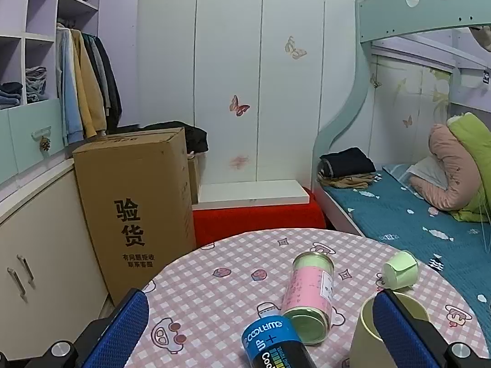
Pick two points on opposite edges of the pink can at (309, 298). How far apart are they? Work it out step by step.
Physical size ~ 6.4 cm
Endpoints: (283, 298), (331, 298)
Size in the image = 331 - 283 = 48 px
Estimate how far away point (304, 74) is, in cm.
162.1
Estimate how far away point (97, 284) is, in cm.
117.1
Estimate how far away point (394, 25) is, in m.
1.103
